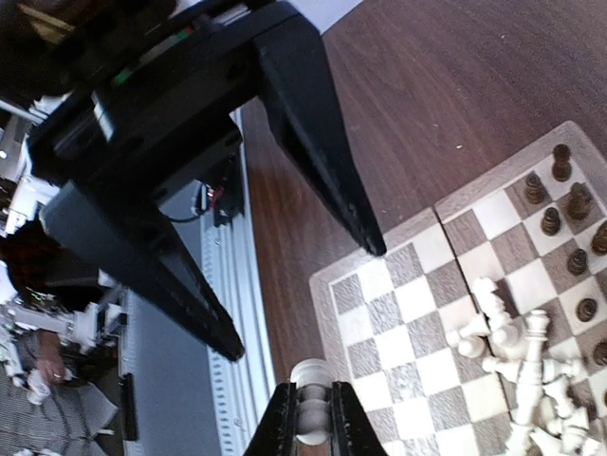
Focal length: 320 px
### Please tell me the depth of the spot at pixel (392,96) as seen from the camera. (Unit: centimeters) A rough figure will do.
36 centimeters.

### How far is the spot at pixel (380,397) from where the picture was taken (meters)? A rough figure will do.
0.23 meters.

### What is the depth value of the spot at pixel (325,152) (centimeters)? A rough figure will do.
9 centimeters.

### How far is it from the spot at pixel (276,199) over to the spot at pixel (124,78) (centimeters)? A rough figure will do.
36 centimeters.

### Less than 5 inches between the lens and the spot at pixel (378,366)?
No.

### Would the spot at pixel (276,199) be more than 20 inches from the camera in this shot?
No.

